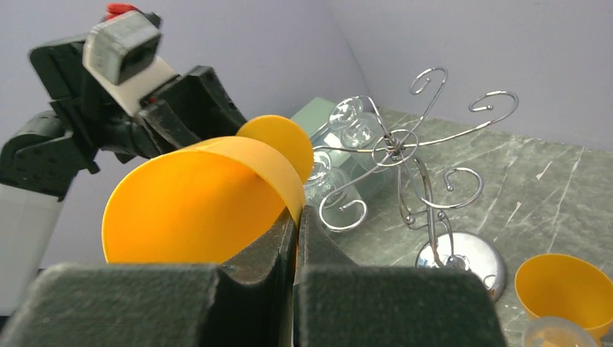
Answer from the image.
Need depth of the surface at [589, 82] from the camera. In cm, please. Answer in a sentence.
Along the camera's viewing axis, the surface at [589, 82] is 50.2 centimetres out.

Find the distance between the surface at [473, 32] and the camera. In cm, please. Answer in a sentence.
Along the camera's viewing axis, the surface at [473, 32] is 58.9 centimetres out.

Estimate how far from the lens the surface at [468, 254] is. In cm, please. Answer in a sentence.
The range from the camera to the surface at [468, 254] is 54.7 centimetres.

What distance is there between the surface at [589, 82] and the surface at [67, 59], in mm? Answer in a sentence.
The estimated distance from the surface at [67, 59] to the surface at [589, 82] is 702 millimetres.

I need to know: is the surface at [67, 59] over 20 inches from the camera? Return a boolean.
false

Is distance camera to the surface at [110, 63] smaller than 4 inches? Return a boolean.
false

